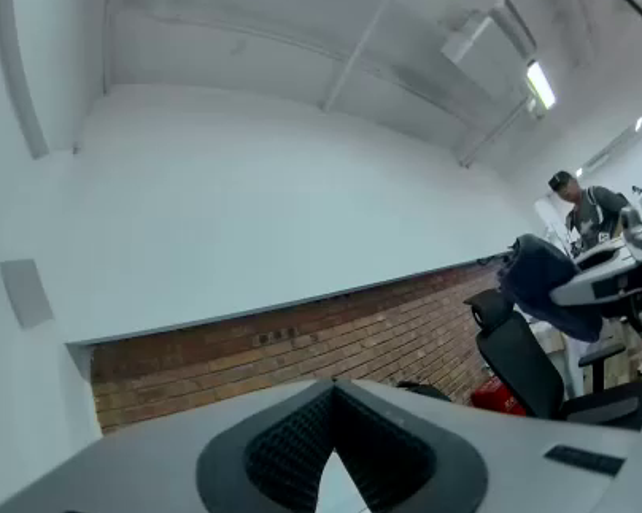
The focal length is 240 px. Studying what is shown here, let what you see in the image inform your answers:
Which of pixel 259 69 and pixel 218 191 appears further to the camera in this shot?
pixel 259 69

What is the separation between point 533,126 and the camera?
2.843m

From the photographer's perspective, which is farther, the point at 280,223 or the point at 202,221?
the point at 280,223

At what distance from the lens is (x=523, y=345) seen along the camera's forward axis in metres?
0.808

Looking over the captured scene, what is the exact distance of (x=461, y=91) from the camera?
2.102 meters

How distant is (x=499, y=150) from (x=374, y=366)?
4.116m

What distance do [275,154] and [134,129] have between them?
776 mm

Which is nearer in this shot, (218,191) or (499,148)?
(218,191)

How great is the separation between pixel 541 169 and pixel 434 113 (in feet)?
9.591

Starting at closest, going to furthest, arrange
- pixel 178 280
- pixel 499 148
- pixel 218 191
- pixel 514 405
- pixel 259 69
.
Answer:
pixel 178 280, pixel 218 191, pixel 514 405, pixel 259 69, pixel 499 148

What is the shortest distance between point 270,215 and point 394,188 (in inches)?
41.22

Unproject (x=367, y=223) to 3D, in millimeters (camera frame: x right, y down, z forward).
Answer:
(275, -198, 1387)

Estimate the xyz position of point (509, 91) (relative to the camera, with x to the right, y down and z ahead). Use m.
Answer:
(1.941, -1.755, 1.835)

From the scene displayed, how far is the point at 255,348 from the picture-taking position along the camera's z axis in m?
0.943

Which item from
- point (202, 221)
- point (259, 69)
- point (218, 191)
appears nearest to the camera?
point (202, 221)

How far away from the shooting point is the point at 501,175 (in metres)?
3.846

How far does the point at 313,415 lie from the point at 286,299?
2.907 feet

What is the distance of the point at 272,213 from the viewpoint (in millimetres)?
1116

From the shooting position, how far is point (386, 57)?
1628 millimetres

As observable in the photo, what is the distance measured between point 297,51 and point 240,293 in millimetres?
1640

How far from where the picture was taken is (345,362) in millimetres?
1080

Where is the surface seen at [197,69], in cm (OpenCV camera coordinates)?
(-79.0, -121.3, 123.5)

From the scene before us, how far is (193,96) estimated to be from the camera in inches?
49.90
